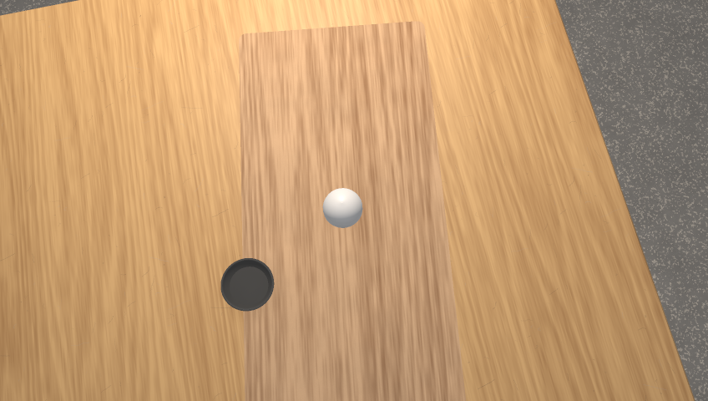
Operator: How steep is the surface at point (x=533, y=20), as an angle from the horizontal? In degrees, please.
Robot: 0°.
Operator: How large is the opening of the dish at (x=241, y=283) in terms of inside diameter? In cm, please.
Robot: 5.0 centimetres.
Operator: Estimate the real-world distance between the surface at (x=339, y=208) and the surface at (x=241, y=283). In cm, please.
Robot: 12.4 centimetres.
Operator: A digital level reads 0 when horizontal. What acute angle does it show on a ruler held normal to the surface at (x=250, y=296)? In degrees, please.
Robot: 90°.
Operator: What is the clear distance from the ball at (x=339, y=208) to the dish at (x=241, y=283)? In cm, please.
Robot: 7.4 centimetres.
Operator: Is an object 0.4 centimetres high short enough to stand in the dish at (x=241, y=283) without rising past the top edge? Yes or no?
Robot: Yes.
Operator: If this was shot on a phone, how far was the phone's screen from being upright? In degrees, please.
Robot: 72°.
